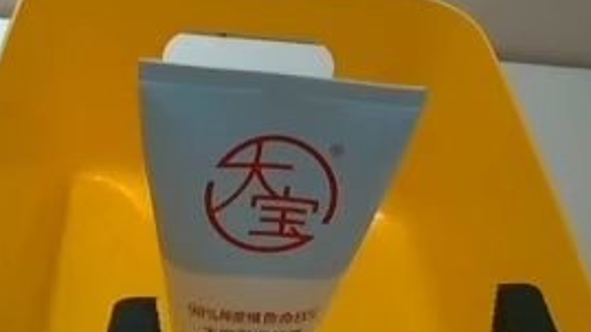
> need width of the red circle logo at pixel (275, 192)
I'd estimate 3.4cm.
